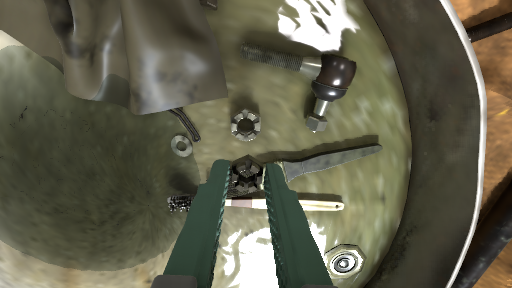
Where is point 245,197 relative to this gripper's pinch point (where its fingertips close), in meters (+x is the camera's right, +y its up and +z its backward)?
(-0.004, -0.035, -0.072)

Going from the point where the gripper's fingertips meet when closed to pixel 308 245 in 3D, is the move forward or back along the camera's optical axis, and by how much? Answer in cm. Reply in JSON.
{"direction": "back", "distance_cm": 7.8}

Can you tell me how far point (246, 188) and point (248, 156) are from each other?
2.3 centimetres

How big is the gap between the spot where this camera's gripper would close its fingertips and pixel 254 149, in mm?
61

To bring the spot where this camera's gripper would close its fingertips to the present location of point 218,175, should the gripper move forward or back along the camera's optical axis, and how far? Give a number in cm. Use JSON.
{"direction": "back", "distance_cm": 2.9}

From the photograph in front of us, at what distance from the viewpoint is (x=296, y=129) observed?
221mm

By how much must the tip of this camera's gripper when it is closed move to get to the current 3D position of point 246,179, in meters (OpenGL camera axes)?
(0.000, -0.005, 0.000)

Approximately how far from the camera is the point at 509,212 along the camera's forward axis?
0.839 feet

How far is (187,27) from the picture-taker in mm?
183

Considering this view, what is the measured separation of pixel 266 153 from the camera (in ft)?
0.746

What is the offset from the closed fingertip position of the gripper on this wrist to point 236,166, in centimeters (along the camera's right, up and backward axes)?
(-0.7, 0.5, 1.1)

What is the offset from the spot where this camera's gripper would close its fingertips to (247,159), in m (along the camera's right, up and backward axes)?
(0.001, 0.010, 0.010)

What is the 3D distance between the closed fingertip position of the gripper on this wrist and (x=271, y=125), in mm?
68

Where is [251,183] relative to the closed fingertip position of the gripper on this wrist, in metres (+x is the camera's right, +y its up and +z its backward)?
(0.003, -0.007, 0.006)

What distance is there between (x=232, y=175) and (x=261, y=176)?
0.019 metres

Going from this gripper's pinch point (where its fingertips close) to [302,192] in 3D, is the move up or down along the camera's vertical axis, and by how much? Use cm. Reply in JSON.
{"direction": "down", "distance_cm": 3.1}

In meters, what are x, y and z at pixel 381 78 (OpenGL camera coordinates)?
(0.115, 0.060, -0.210)

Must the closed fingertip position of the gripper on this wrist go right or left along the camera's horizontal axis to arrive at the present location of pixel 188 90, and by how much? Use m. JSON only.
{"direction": "left", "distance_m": 0.052}

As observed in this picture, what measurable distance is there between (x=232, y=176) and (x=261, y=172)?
20mm

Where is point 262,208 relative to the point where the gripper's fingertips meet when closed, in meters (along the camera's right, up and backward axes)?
(0.013, -0.047, -0.074)
